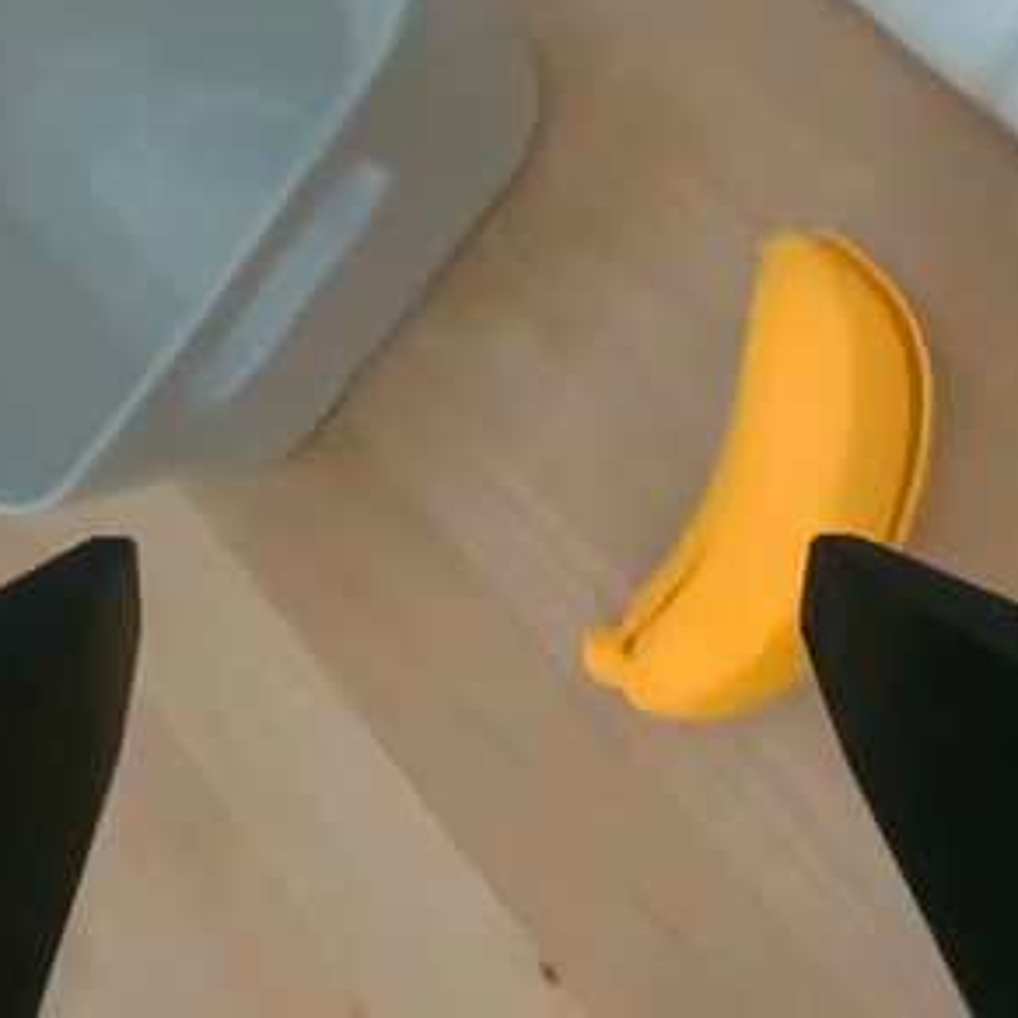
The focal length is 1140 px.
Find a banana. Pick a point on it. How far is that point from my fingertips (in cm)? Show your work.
Where the fingertips would meet: at (485, 598), depth ≈ 11.0 cm
Banana: at (827, 453), depth ≈ 19.8 cm
Forward = object depth - fingertip depth = 19.8 - 11.0 = 8.8 cm
Right of the fingertips ≈ 6.8 cm
Down from the fingertips ≈ -1.0 cm
Total distance = √(forward² + right² + down²) = √(8.8² + 6.8² + (-1.0)²) = 11.2 cm
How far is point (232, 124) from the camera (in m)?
0.29
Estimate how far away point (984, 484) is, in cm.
20.9
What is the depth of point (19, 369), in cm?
26.8
